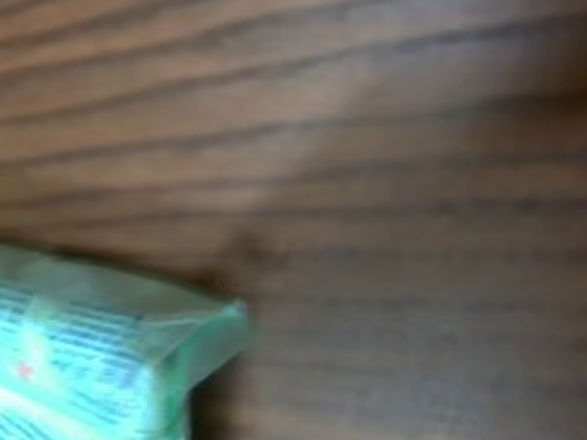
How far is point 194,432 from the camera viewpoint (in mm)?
175

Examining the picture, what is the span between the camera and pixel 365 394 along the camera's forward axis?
158 millimetres

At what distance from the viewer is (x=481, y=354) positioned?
0.488ft

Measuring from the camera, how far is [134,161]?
155 millimetres

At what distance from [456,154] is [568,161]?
0.059 feet

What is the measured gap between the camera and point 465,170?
0.453 ft

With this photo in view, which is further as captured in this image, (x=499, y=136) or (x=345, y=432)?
(x=345, y=432)

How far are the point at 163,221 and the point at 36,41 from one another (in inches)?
1.87

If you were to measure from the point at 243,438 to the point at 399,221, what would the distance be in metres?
0.067

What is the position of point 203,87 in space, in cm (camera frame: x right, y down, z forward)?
(-1.8, -2.6, 14.6)

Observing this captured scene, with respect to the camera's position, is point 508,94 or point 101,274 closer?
point 508,94

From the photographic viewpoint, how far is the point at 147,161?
0.154 metres

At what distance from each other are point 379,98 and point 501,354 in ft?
0.181

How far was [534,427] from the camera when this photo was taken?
151 millimetres

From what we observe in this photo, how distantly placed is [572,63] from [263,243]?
0.211 feet

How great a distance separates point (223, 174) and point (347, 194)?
26mm

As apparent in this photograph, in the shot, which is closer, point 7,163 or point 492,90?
point 492,90

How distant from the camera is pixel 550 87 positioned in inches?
5.14

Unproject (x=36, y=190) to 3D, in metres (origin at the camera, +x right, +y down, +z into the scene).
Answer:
(-0.061, -0.007, 0.164)

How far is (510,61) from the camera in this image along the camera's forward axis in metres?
0.131

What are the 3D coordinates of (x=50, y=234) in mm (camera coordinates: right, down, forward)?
(-59, 3, 167)
